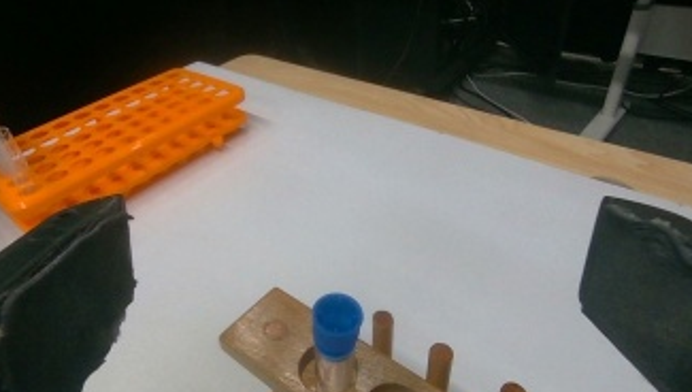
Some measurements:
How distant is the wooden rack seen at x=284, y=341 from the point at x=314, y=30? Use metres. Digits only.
1.659
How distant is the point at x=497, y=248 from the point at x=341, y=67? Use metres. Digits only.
1.509
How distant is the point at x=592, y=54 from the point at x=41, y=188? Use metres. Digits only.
2.151
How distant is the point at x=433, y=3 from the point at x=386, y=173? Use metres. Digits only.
1.309
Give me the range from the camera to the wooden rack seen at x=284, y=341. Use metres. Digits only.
0.186
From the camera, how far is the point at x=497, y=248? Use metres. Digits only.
0.341
